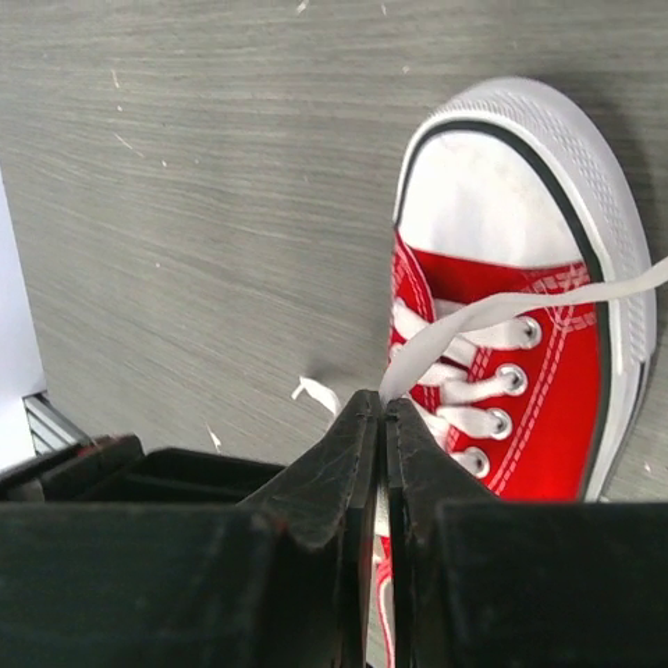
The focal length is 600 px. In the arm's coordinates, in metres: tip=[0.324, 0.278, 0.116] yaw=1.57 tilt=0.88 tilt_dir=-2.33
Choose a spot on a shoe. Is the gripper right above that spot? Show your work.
Shoe: pixel (518, 368)
Where the gripper would land: (501, 348)
Error right in the picture ≈ 0.005 m
Error up in the picture ≈ -0.006 m
Picture right, in the arm's axes = (cos(yaw), sin(yaw)) = (cos(1.57), sin(1.57)) = (0.001, 1.000)
Picture up, in the arm's axes = (-sin(yaw), cos(yaw)) = (-1.000, 0.001)
Move = error right × picture right + error up × picture up = 0.005 × (0.001, 1.000) + (-0.006) × (-1.000, 0.001) = (0.006, 0.005) m
New position = tip + move = (0.324, 0.278) + (0.006, 0.005) = (0.330, 0.283) m
Length of the move = √(0.006² + 0.005²) = 0.008 m
Lined up (within 0.02 m)? 0.008 < 0.02, so yes
